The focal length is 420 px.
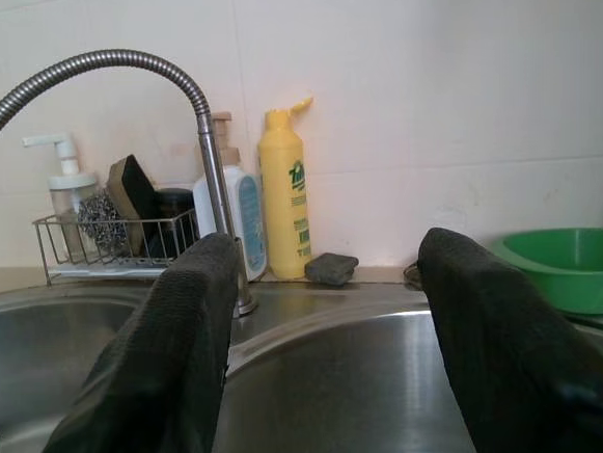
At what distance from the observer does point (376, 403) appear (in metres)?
0.38

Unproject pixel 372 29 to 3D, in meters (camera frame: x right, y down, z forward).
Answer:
(0.075, -0.208, 0.440)

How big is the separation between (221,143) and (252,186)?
0.06 m

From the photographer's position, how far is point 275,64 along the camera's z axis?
47.1 centimetres

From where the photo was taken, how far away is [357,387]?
15.04 inches

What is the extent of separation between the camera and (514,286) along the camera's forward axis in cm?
7.0

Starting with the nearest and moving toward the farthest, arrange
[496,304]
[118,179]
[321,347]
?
[496,304]
[321,347]
[118,179]

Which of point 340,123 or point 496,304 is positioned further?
point 340,123

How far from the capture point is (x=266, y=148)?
456mm

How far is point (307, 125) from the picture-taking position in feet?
1.56

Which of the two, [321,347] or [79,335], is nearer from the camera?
[321,347]

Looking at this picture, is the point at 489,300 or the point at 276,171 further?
the point at 276,171

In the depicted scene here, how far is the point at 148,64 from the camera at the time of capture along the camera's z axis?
35.6 centimetres

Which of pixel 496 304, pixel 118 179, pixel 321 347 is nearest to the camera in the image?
pixel 496 304

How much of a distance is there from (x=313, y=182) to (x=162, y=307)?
1.427 ft

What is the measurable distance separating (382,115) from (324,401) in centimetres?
29.6

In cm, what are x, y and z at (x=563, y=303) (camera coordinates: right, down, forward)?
(21.9, 6.5, 35.7)

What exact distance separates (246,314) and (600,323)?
1.003 feet

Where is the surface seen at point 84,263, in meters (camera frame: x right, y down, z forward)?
(-0.271, 0.046, 0.521)

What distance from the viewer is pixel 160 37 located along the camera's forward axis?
0.50m

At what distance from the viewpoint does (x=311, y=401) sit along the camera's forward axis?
14.46 inches

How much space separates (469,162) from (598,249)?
0.15 metres

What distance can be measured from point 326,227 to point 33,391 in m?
0.39
